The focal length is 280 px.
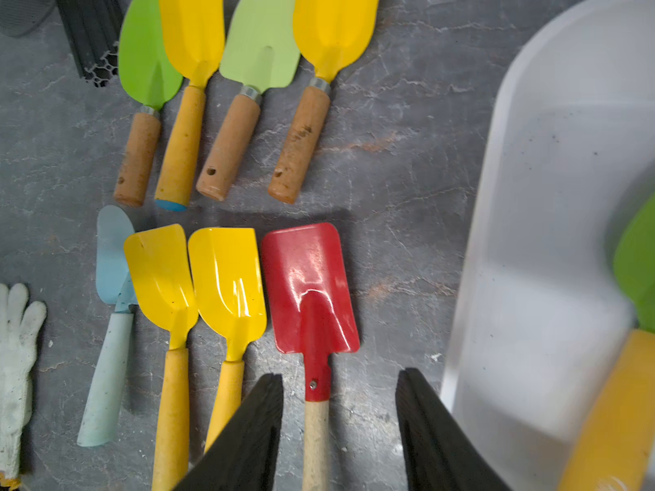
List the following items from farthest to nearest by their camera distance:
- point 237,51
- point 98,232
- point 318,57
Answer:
point 98,232 > point 237,51 > point 318,57

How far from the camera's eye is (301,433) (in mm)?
221

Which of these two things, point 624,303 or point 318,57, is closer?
point 624,303

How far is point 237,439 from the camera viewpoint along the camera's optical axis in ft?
0.230

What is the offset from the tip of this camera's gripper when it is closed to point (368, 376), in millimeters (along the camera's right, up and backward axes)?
(26, -41, -107)

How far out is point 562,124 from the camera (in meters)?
0.161

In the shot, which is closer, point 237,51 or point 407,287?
point 407,287

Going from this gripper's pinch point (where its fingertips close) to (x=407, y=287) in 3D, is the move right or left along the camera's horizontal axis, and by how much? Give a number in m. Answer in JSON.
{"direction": "right", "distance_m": 0.053}

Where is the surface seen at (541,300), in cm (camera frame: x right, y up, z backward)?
(12.9, -3.1, -16.1)

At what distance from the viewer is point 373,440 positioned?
0.201 metres

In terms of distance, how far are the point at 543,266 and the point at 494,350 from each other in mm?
56

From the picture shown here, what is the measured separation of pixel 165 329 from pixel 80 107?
10.29 inches

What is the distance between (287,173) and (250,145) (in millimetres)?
70

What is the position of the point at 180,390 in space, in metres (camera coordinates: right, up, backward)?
(-0.125, -0.115, -0.243)

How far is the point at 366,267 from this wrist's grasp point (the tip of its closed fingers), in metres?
0.116

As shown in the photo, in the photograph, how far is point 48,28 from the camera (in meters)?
0.346

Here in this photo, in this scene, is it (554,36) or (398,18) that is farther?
(398,18)

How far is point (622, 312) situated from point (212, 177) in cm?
27.1

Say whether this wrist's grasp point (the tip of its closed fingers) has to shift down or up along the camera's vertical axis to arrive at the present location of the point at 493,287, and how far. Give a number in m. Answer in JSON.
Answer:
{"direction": "up", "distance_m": 0.023}

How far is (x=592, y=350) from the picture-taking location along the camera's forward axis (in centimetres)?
15.2

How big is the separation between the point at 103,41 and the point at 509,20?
1.196 ft

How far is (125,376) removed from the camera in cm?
28.6

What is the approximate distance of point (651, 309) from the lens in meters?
0.139

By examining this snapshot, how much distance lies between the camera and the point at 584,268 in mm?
154

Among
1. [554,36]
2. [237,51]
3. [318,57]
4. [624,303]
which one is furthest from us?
[237,51]

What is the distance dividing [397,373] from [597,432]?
4.15 inches

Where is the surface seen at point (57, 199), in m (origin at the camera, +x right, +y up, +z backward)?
(-0.312, 0.050, -0.331)
